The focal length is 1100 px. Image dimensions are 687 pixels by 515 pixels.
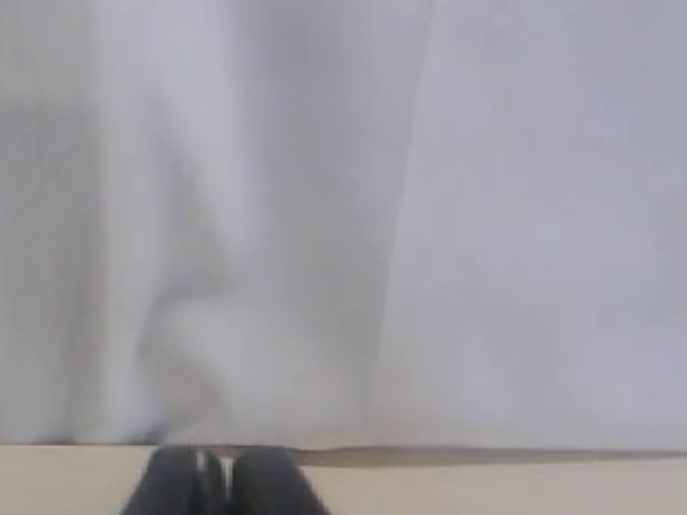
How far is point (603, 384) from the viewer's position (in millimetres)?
711

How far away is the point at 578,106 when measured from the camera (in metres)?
0.66

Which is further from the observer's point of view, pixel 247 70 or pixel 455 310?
pixel 455 310

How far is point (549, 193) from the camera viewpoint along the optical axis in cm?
66.7

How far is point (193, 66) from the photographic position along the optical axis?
59.8 cm

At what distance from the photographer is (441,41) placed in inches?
24.66

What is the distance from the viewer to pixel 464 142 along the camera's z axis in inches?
25.39

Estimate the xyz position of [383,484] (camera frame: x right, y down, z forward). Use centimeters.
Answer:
(2.3, 13.3, 64.8)

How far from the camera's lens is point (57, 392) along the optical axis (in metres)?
0.64

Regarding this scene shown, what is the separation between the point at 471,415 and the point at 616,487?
0.09m

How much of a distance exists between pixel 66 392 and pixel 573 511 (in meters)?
0.30

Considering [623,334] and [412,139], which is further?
[623,334]

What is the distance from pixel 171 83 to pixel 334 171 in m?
0.10

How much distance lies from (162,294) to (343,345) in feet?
0.37

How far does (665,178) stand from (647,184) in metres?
0.01

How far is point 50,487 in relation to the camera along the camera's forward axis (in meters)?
0.60

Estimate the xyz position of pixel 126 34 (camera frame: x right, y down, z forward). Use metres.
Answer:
(-0.116, -0.119, 0.584)

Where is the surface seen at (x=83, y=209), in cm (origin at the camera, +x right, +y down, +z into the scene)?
(-14.4, -2.7, 60.4)

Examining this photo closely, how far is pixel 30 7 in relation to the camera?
0.57 metres

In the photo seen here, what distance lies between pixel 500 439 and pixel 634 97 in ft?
0.73
